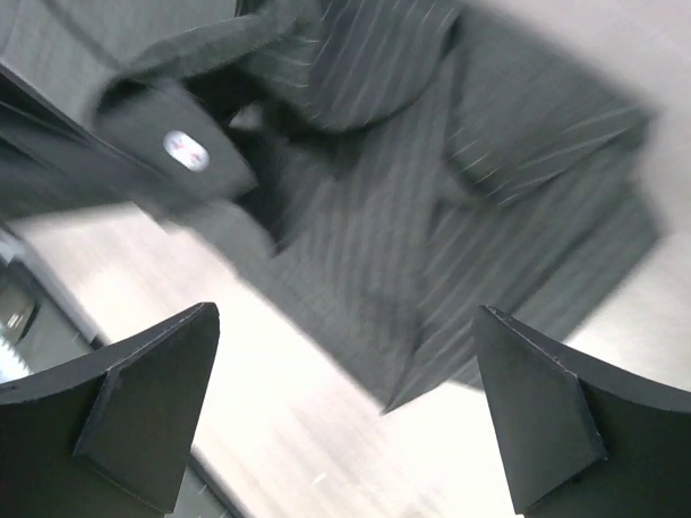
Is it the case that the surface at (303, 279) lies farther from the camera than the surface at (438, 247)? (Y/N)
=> Y.
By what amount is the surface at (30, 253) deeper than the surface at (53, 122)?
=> 0.343 m.
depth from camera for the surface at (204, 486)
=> 0.443 m.
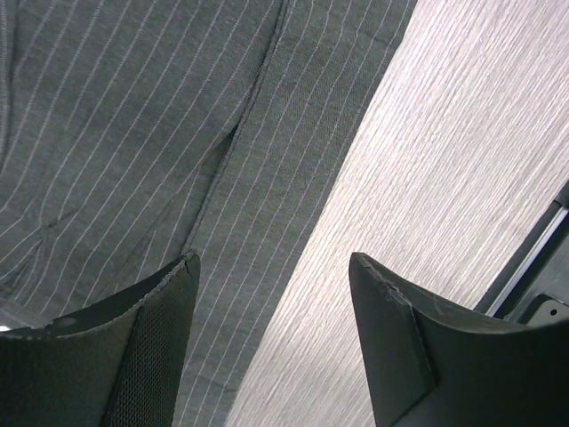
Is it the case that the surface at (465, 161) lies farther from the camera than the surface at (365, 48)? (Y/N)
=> Y.
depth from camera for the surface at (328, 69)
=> 0.219 m.
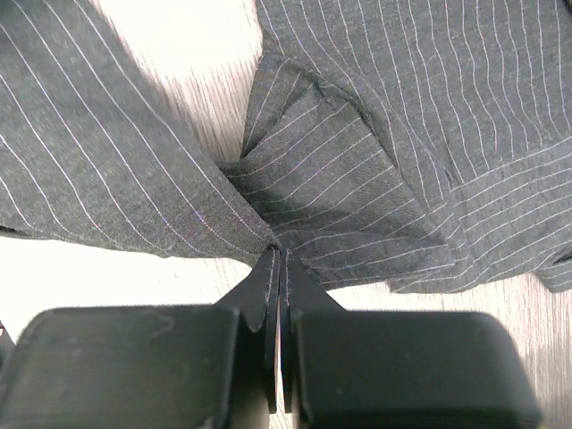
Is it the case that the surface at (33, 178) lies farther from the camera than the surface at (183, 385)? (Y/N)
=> Y.
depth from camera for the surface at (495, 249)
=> 0.265 m.
